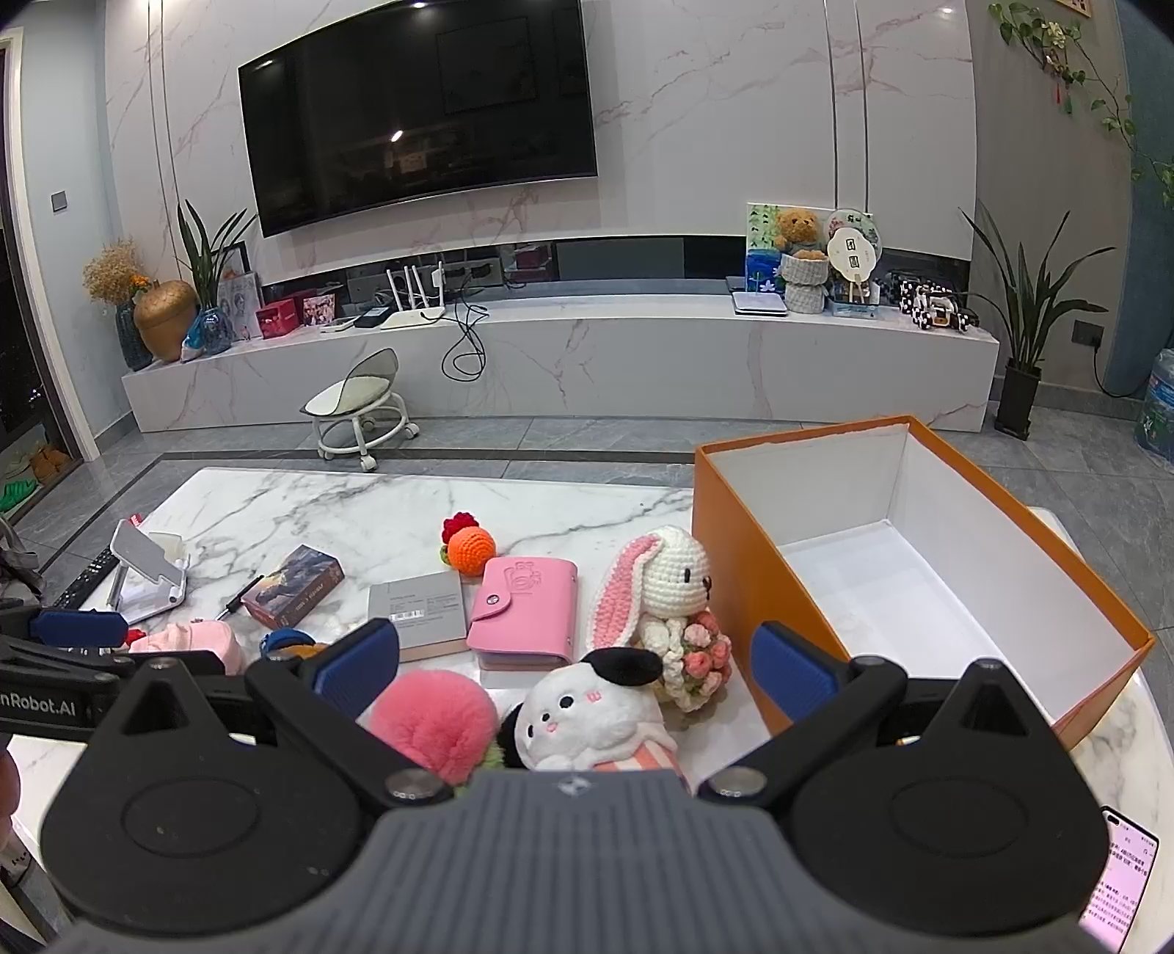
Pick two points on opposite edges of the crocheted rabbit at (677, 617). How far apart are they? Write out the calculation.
Physical size ≈ 9.3 cm
Edges: (610, 568), (729, 655)
Size in the image = √((729 - 610)² + (655 - 568)²) = 147 px
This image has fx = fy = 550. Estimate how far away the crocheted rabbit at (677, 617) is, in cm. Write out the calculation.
Distance from the camera = focal length · physical size / size in the image = 550 · 9.3 / 147 = 34.8 cm
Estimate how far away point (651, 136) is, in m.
1.367
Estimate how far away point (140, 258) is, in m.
1.834
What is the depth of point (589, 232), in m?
1.576
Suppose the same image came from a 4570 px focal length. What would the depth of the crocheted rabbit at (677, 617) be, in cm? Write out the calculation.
Distance from the camera = focal length · physical size / size in the image = 4570 · 9.3 / 147 = 289.1 cm
